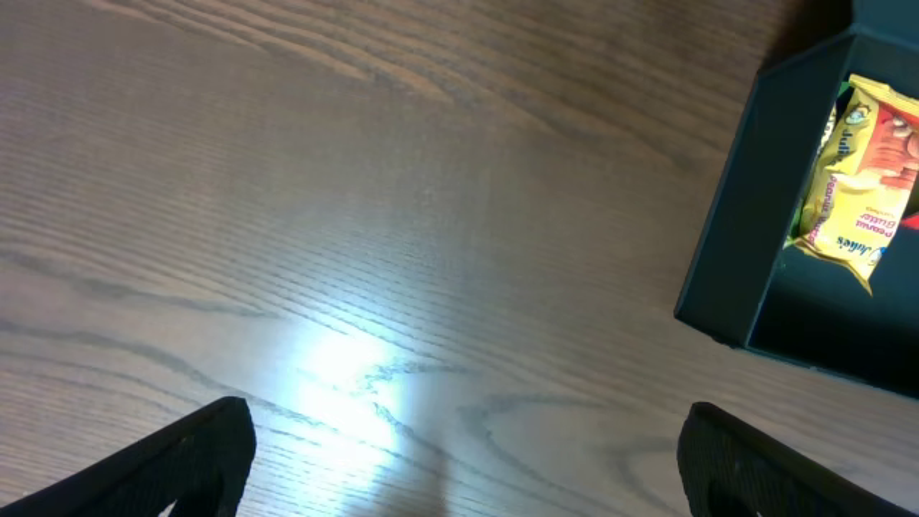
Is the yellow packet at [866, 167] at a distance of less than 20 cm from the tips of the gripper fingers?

no

